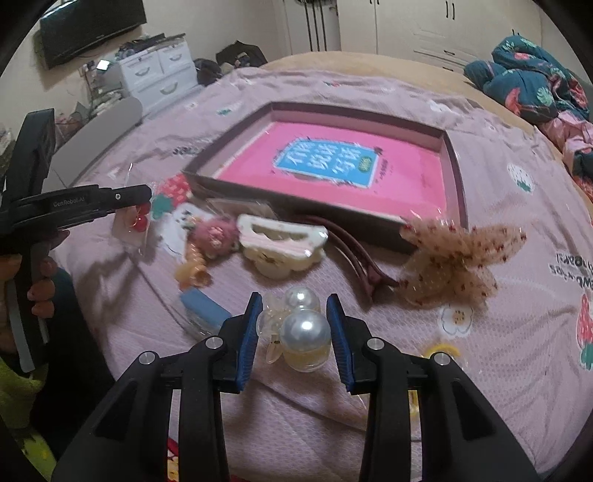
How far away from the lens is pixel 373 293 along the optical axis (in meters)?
0.163

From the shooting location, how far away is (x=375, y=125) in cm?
30.9

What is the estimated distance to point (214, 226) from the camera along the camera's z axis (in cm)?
18.7

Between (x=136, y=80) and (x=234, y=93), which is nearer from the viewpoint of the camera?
(x=234, y=93)

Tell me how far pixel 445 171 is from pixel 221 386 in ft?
1.051

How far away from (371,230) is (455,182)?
133 mm

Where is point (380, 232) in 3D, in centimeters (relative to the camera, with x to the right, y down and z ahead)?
(7.1, -0.9, 17.7)

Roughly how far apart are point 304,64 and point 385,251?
102.1 cm

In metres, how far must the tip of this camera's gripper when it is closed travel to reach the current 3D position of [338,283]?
0.058

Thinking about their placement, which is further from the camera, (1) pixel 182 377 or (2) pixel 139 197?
(2) pixel 139 197

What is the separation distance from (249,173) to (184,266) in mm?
149

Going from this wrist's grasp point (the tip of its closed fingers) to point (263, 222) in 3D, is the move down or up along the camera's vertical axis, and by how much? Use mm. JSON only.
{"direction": "up", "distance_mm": 54}

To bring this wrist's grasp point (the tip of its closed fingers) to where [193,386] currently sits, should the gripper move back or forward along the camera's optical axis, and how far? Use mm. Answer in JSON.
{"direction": "back", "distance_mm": 76}

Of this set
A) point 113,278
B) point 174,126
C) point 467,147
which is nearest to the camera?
point 113,278

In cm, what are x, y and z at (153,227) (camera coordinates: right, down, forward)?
(-16.6, -1.9, 23.2)

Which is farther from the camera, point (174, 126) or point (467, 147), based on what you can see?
point (174, 126)

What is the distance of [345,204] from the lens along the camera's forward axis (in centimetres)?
23.0

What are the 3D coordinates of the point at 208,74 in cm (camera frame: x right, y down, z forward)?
(-64.3, -126.4, 126.1)

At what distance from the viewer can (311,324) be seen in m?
0.099

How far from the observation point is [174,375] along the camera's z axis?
0.205 feet

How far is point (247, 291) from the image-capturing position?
0.178 m

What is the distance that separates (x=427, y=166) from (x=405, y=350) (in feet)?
0.791

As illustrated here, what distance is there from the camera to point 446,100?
387mm

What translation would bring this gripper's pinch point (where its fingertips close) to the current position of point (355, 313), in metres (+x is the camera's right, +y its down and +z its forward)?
(0.044, 0.016, 0.031)

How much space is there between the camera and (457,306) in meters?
0.145

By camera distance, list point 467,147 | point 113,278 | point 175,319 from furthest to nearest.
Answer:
point 467,147 > point 113,278 > point 175,319

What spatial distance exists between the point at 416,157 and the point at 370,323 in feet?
0.804
